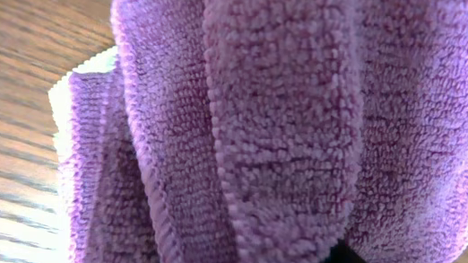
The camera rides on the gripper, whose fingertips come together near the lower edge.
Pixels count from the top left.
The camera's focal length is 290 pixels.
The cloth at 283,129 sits 46 millimeters from the gripper's fingertips.
